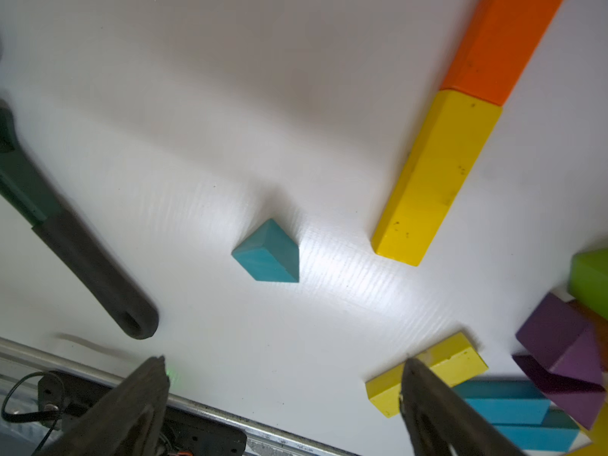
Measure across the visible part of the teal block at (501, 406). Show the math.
Actual size ≈ 3.3 cm
Opposite edges: (501, 423), (502, 380)
Apparent size = sqrt((502 - 501)^2 + (423 - 380)^2) = 43 px
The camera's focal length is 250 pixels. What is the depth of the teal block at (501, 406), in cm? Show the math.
Depth = focal length * actual size / apparent size = 250 * 3.3 / 43 = 19.2 cm
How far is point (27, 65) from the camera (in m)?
0.145
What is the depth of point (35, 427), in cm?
22.7
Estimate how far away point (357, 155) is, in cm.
15.2
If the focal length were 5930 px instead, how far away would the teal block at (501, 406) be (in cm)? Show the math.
Depth = focal length * actual size / apparent size = 5930 * 3.3 / 43 = 455.1 cm
